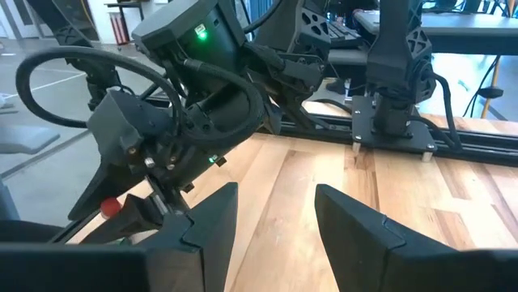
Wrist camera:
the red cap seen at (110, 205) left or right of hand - left
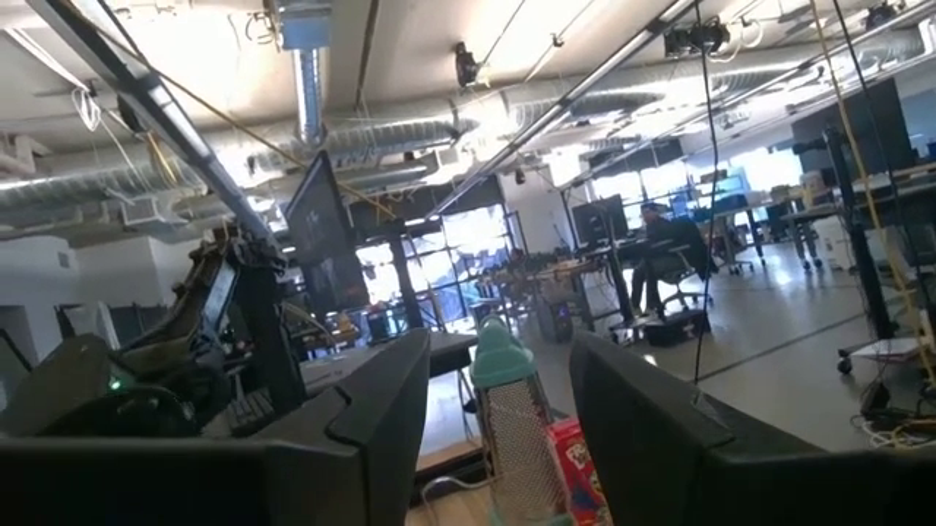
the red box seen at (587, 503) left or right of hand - right
